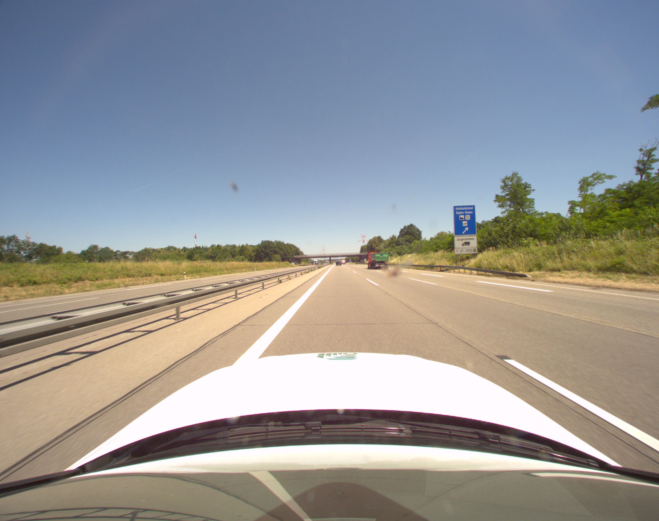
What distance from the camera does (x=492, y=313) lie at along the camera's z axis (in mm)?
6863

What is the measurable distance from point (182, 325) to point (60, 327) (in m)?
2.59

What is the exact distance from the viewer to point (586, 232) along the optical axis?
82.6 feet

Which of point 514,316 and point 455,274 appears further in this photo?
point 455,274

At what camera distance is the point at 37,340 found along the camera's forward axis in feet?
11.0

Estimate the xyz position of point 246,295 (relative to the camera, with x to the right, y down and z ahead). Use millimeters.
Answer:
(-4171, 1712, 11726)

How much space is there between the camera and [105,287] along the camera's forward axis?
25.0 meters

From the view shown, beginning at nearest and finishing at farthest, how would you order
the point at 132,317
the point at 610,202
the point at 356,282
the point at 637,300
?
1. the point at 132,317
2. the point at 637,300
3. the point at 356,282
4. the point at 610,202

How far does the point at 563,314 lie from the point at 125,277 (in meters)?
38.2

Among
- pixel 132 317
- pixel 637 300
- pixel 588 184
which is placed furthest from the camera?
pixel 588 184

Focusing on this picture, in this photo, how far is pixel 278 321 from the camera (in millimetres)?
6353

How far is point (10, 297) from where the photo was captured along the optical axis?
1767 cm

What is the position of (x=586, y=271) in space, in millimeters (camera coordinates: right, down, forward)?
(16161, 800, 15771)

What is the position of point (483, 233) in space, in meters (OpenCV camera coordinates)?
(24.69, -4.09, 40.73)

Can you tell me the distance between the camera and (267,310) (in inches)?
310

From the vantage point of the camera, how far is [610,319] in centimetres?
611

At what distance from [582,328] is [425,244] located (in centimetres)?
7530

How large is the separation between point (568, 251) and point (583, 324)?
18.3 metres

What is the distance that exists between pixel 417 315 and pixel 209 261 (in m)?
57.1

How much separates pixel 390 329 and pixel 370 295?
531cm

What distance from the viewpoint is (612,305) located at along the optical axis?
784cm

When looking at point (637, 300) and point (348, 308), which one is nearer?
point (348, 308)

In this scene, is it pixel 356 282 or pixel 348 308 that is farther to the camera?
pixel 356 282
